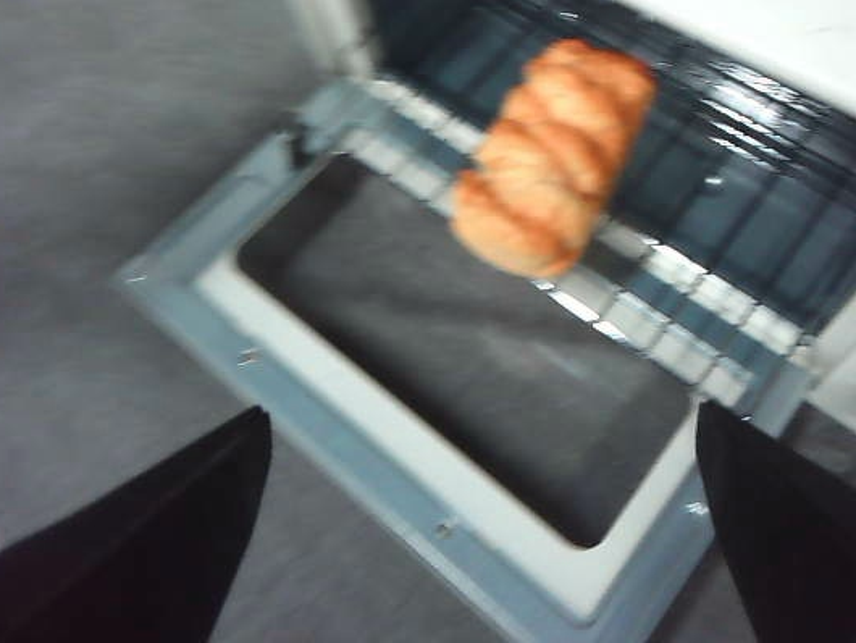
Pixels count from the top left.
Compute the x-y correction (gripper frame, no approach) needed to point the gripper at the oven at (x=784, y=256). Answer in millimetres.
right 151 mm and down 62 mm
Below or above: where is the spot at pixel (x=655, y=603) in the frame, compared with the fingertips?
below
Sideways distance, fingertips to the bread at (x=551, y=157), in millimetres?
right 26 mm
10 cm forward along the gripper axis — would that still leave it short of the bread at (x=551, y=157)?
yes
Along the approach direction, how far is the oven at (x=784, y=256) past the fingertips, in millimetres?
237 mm
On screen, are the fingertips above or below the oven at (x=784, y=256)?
below
